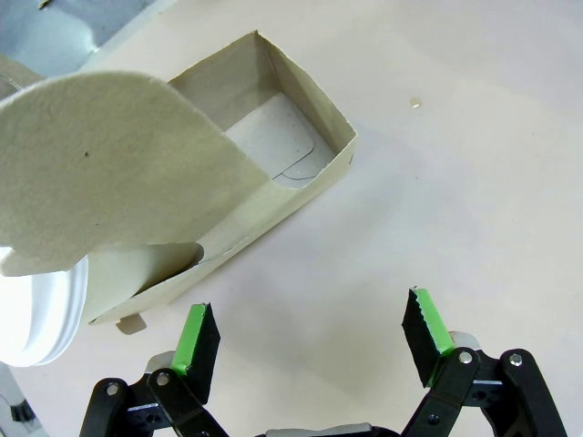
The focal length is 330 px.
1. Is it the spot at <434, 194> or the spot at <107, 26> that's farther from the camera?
From the camera's viewpoint, the farther of the spot at <434, 194> and the spot at <107, 26> is the spot at <107, 26>.
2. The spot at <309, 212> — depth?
By my estimate, the spot at <309, 212> is 0.242m from the camera.
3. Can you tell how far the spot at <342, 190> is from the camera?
By my estimate, the spot at <342, 190> is 0.239m from the camera.
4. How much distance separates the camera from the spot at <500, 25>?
The image puts the spot at <500, 25> at a depth of 0.225m.
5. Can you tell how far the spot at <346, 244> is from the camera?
The camera is separated from the spot at <346, 244> by 0.237m.
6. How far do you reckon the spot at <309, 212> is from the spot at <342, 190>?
The distance from the spot at <309, 212> to the spot at <342, 190> is 0.030m.
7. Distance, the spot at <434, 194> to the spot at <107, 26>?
Measured point to point, the spot at <434, 194> and the spot at <107, 26> are 0.376m apart.
